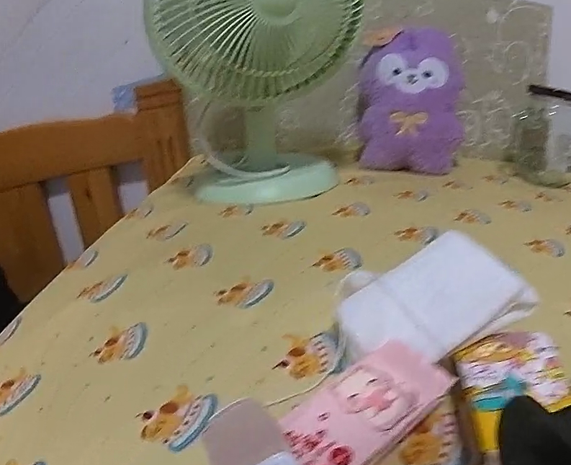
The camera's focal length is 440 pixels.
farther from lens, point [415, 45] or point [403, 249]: Point [415, 45]
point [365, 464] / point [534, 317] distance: 16.4 cm
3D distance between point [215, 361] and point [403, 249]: 18.3 cm
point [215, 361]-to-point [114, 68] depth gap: 44.4 cm
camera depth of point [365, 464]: 14.7 cm
